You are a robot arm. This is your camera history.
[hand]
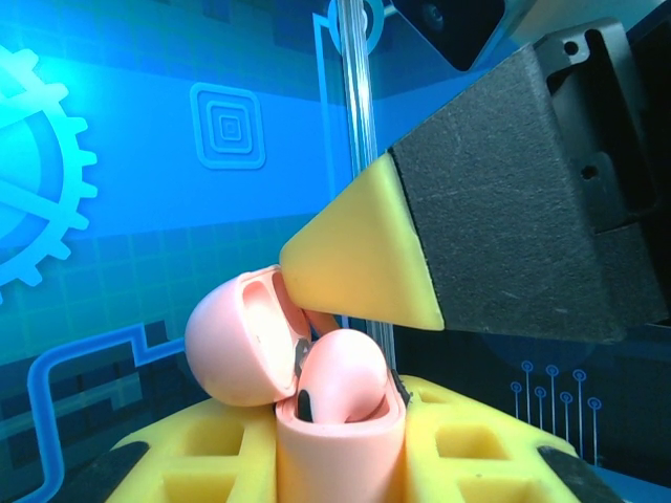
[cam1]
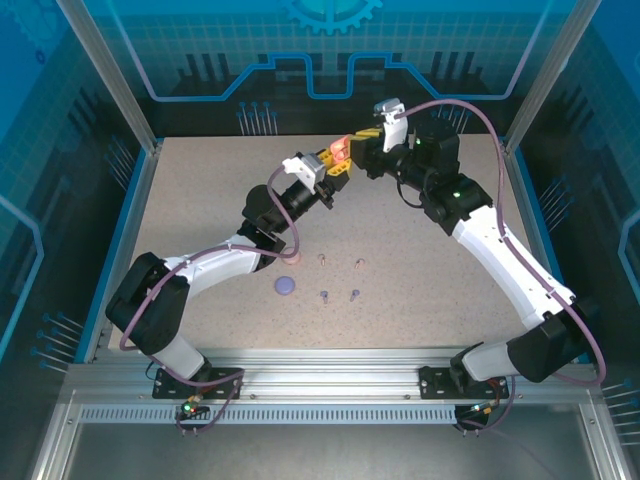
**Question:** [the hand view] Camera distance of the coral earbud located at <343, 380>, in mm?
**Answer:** 69 millimeters

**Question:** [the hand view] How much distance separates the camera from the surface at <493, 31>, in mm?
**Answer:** 122 millimeters

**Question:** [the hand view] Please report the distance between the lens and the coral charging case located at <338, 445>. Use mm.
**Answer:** 61 millimeters

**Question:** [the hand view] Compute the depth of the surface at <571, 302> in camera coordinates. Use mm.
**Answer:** 74 millimeters

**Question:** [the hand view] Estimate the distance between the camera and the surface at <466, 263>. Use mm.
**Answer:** 76 millimeters

